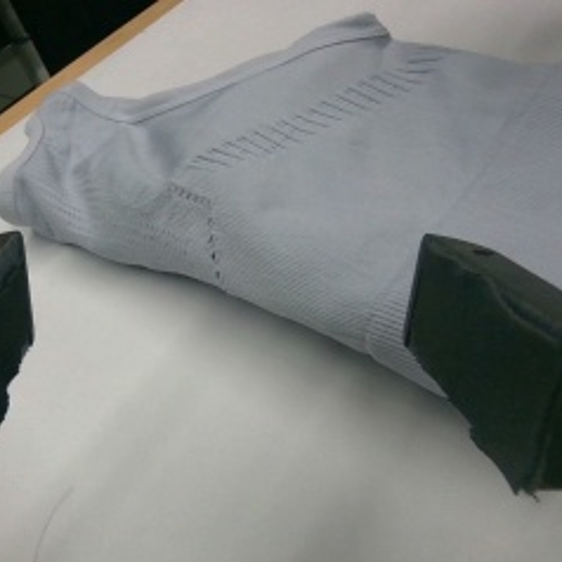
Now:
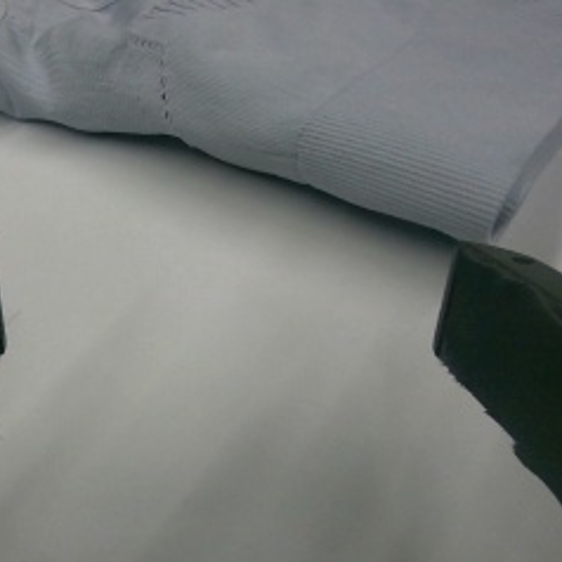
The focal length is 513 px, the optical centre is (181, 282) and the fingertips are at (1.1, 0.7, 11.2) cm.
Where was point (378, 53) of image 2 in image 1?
[441, 202]
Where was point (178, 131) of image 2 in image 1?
[229, 289]
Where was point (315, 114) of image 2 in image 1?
[383, 298]
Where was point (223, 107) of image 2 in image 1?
[279, 278]
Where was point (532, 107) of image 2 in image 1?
out of view
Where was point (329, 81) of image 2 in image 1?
[394, 250]
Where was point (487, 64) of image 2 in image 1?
out of view
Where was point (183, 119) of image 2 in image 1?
[235, 282]
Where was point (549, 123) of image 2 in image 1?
out of view
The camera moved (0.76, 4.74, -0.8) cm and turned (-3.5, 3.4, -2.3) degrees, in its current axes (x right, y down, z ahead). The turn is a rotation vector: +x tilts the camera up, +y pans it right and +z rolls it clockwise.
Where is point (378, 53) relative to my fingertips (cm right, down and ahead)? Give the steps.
Same point in image 1: (441, 202)
Lens distortion: small
Corrected for the turn = (441, 202) rotated by (3.5, -3.4, 2.3) degrees = (410, 182)
Disparity in y = 182 − 53 = 129 px
Pixels from centre = 182 − 282 = -100 px
Depth = (focal length × move down − pixels from centre × move ahead) ÷ disparity = (513 × 4.74 − (-100) × (-0.8)) ÷ 129 = (2431.62 − 80) ÷ 129 = 2351.62 ÷ 129 = 18.2 cm
Right of the camera = (x − centre x) × depth ÷ focal length = (378 − 181) × 18.2 ÷ 513 = 7.0 cm
Down from the camera = (y − centre y) × depth ÷ focal length = (53 − 282) × 18.2 ÷ 513 = -8.1 cm
From the fingertips = (right, down, depth) − fingertips = (7.0, -8.1, 18.2) − (1.1, 0.7, 11.2) = (5.9, -8.8, 7.0) cm
Between the fingers? no
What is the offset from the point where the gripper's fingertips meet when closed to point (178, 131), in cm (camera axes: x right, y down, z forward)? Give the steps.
Same point in image 1: (229, 289)
Lens distortion: small
Corrected for the turn = (229, 289) rotated by (3.5, -3.4, 2.3) degrees = (199, 259)
Disparity in y = 259 − 131 = 128 px
Pixels from centre = 259 − 282 = -23 px
Depth = (focal length × move down − pixels from centre × move ahead) ÷ disparity = (513 × 4.74 − (-23) × (-0.8)) ÷ 128 = (2431.62 − 18.4) ÷ 128 = 2413.22 ÷ 128 = 18.9 cm
Right of the camera = (x − centre x) × depth ÷ focal length = (178 − 181) × 18.9 ÷ 513 = -0.1 cm
Down from the camera = (y − centre y) × depth ÷ focal length = (131 − 282) × 18.9 ÷ 513 = -5.6 cm
From the fingertips = (right, down, depth) − fingertips = (-0.1, -5.6, 18.9) − (1.1, 0.7, 11.2) = (-1.2, -6.3, 7.7) cm
Between the fingers? no
